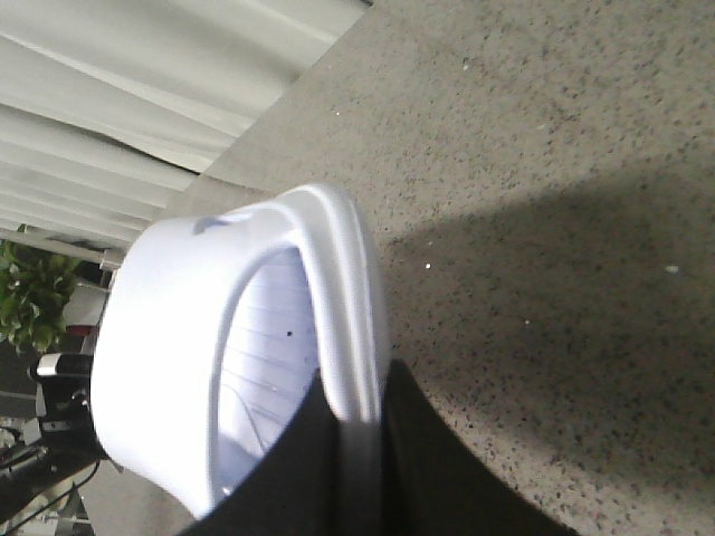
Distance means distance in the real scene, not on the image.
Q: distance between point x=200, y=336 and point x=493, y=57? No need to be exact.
About 27 cm
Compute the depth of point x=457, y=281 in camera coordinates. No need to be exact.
About 30 cm
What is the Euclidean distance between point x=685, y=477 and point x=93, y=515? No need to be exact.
About 105 cm
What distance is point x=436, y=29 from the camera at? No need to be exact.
About 40 cm
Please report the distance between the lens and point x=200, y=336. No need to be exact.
About 13 cm
